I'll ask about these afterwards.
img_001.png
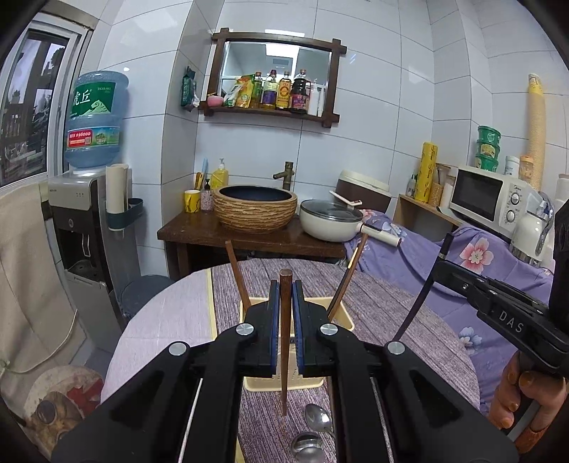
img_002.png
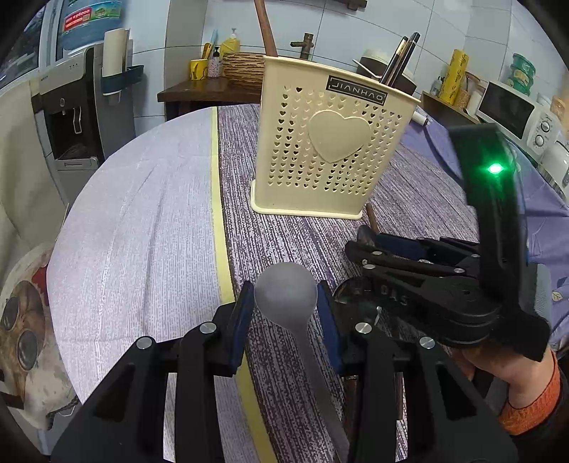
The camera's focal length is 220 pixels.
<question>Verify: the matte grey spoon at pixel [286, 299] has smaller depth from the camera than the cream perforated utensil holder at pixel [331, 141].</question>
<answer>Yes</answer>
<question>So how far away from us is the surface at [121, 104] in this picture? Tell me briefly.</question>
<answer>It's 0.572 meters away.</answer>
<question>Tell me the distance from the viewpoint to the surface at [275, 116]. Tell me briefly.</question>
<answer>The camera is 0.159 meters from the surface at [275, 116].</answer>
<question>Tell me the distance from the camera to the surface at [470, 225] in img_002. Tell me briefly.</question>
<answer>I'd say 0.313 meters.</answer>
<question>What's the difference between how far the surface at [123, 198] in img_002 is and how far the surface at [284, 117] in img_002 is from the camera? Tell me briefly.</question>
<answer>It's 0.054 meters farther away.</answer>
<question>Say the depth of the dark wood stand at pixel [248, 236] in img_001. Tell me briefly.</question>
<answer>The depth is 0.885 meters.</answer>
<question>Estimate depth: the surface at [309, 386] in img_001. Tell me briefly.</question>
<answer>Approximately 0.303 meters.</answer>
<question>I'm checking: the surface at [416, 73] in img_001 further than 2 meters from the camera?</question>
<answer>No</answer>
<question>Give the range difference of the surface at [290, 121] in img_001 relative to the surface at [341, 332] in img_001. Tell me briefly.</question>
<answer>It's 1.050 meters deeper.</answer>
